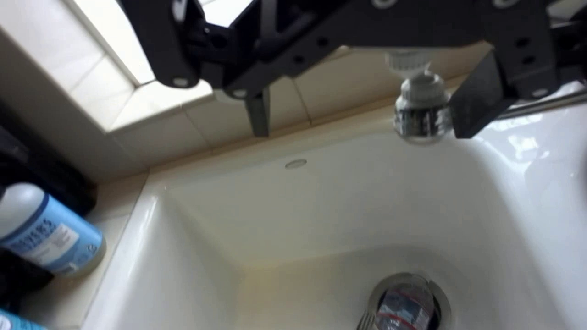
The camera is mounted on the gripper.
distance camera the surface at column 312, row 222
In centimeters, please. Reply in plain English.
The estimated depth of the surface at column 312, row 222 from the camera is 40.6 centimeters.
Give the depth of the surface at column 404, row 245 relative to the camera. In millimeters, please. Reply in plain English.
In this image, the depth of the surface at column 404, row 245 is roughly 399 millimeters.
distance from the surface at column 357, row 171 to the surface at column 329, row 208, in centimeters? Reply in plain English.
The 3D distance between the surface at column 357, row 171 and the surface at column 329, row 208 comes to 6.3 centimeters.
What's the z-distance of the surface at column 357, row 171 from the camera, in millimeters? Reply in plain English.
The camera sees the surface at column 357, row 171 at a depth of 354 millimeters.
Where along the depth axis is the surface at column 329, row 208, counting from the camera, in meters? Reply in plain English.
The depth of the surface at column 329, row 208 is 0.390 meters.
